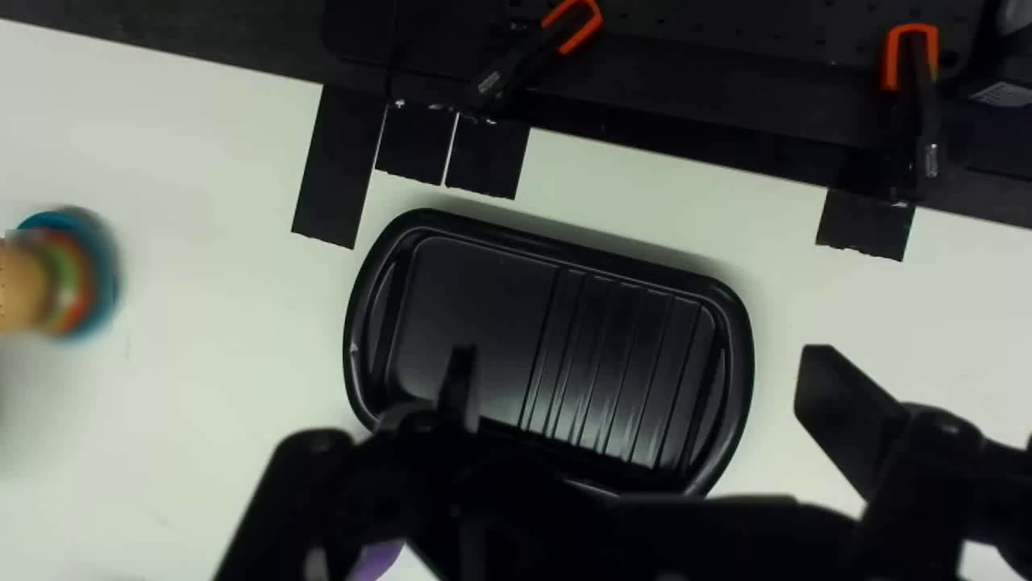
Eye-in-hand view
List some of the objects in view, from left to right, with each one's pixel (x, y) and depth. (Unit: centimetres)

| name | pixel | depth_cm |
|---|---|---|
| colorful stacking ring toy | [80, 257] | 43.5 |
| black orange clamp | [572, 22] | 38.8 |
| black rectangular tray | [622, 374] | 38.5 |
| black orange clamp | [915, 157] | 34.8 |

